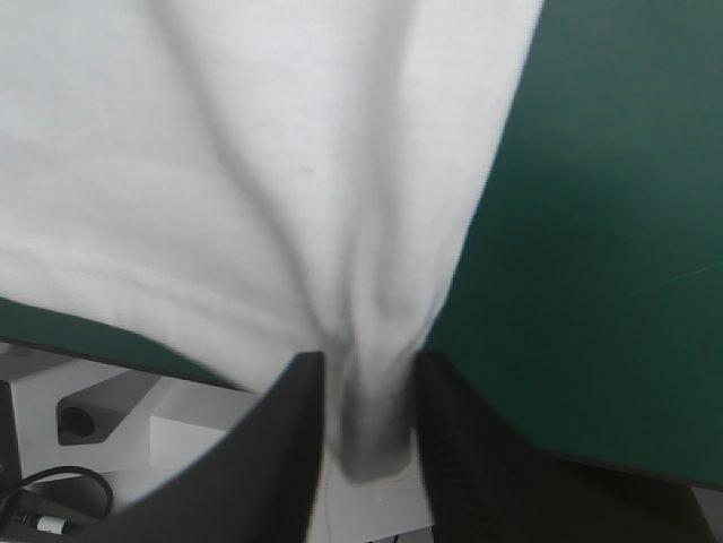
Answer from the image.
What depth would a depth sensor at the camera report for the spot at (270, 88)? Measure in inches.
Answer:
5.1 in
What depth would a depth sensor at the camera report for the T-shirt at (329, 204)? Measure in inches.
Answer:
5.3 in
What depth would a depth sensor at the camera report for the spot at (606, 328)? Measure in inches.
Answer:
5.7 in
What depth would a depth sensor at the camera report for the spot at (514, 496)? Measure in inches.
Answer:
2.7 in
What depth would a depth sensor at the camera report for the spot at (611, 186)? Measure in inches.
Answer:
5.1 in
What depth would a depth sensor at the camera report for the spot at (613, 273)? Measure in inches.
Answer:
5.4 in
what is distance of the spot at (123, 201) to the camera
Measure in inches.
Answer:
5.8 in
What's the z-distance of the spot at (649, 427) from the camera? Measure in inches.
Answer:
6.1 in
